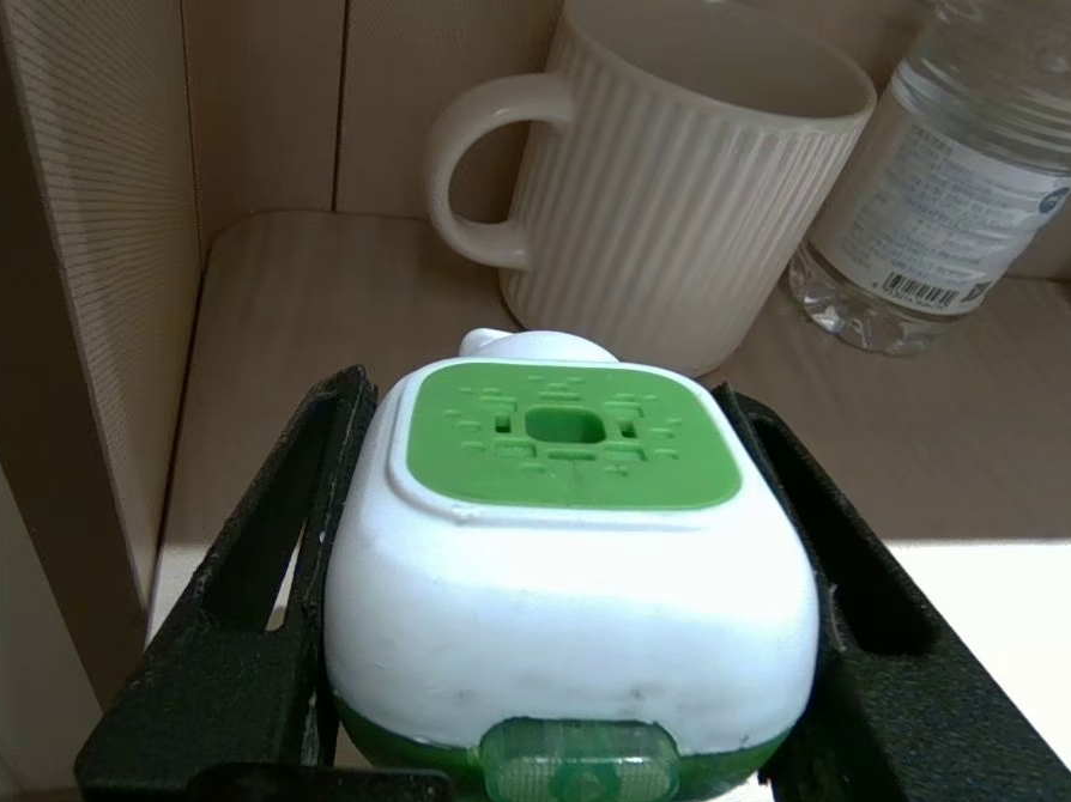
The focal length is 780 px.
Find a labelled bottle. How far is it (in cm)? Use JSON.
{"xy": [1027, 76], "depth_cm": 23.7}
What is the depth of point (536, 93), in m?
0.220
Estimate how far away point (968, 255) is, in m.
0.276
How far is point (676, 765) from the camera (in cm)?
6.9
